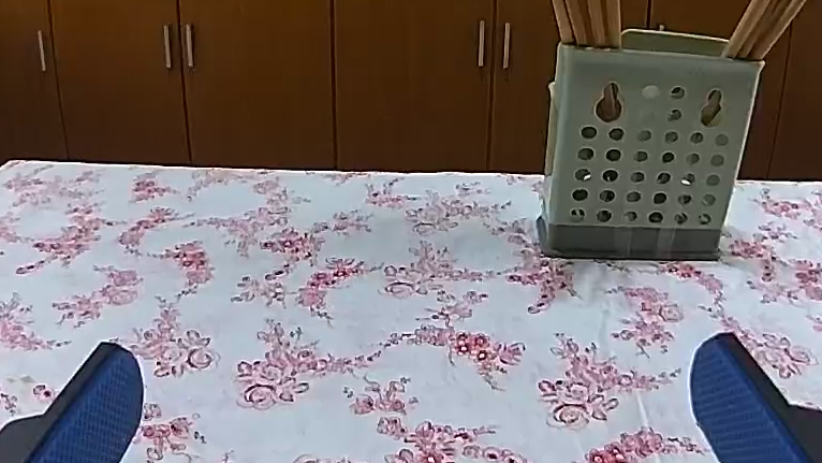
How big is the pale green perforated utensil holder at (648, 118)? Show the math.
Real size ~ 15.6 cm
Opposite edges: (638, 259), (661, 32)
Size in the image = sqrt((661 - 638)**2 + (259 - 32)**2) = 228 px
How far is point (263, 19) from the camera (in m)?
1.510
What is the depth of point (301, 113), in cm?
159.6
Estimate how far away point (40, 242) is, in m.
0.415
